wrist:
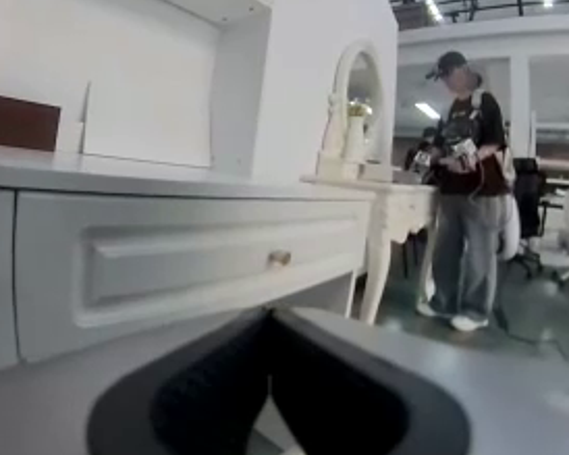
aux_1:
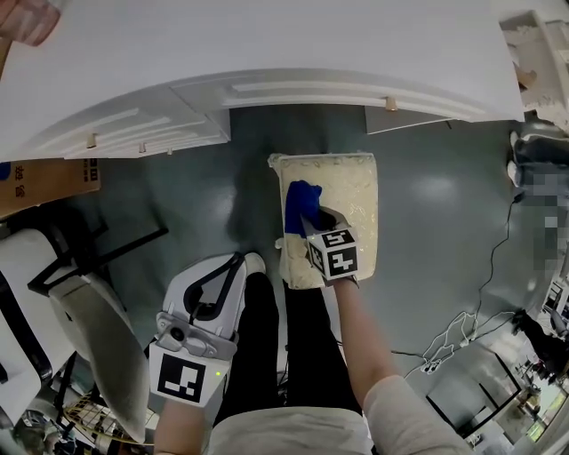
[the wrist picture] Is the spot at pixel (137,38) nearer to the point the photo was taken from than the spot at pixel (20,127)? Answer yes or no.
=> no
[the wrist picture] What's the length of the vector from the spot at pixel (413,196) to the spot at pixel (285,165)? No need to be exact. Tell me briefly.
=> It's about 62 cm.
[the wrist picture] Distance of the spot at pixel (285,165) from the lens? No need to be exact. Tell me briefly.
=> Around 134 cm.
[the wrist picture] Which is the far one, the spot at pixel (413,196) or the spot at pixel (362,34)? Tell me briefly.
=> Looks like the spot at pixel (362,34).
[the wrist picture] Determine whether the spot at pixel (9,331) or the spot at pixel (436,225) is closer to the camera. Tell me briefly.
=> Should be the spot at pixel (9,331).
